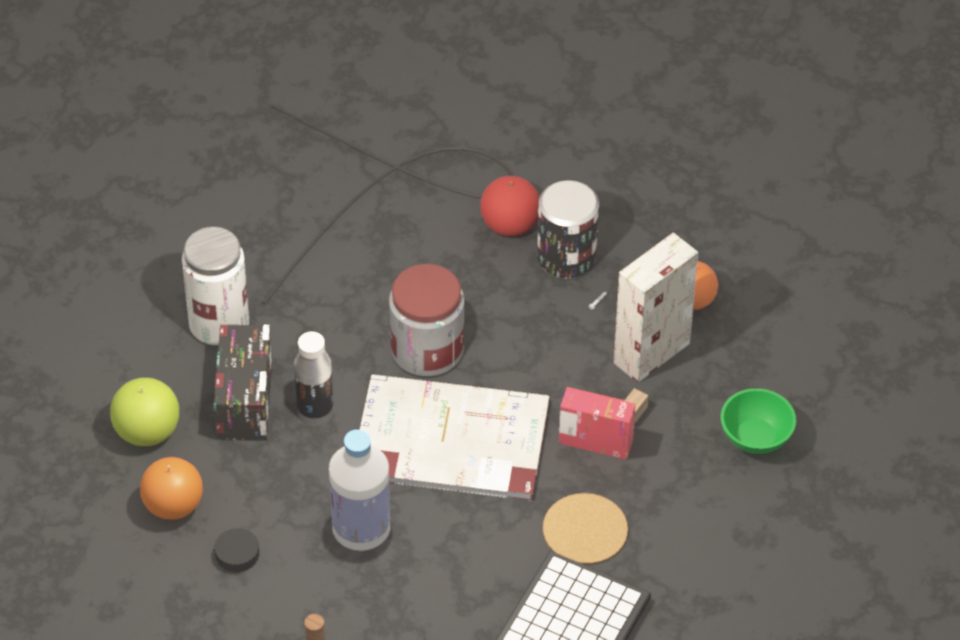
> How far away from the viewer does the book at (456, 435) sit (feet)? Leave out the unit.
12.0
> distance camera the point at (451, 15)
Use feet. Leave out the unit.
13.5
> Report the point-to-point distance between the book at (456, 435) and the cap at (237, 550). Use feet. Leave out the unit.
1.0
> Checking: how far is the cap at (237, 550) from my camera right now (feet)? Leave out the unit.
11.6
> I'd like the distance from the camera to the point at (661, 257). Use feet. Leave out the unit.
11.9
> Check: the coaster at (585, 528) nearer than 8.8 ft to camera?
No
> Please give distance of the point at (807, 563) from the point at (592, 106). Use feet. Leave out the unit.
2.5
